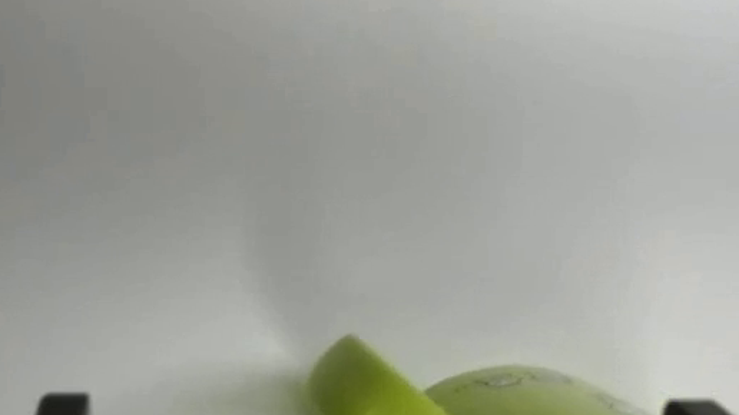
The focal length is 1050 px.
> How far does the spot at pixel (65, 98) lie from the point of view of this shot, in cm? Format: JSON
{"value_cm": 25.0}
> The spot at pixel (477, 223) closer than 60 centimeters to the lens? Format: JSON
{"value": true}
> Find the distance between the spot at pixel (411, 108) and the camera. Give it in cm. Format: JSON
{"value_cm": 26.8}
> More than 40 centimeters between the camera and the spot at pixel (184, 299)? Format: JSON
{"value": false}
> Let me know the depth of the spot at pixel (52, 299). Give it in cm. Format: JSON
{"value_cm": 25.3}
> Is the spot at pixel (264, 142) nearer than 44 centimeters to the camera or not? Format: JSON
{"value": true}
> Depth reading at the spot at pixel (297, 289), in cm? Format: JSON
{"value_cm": 26.6}
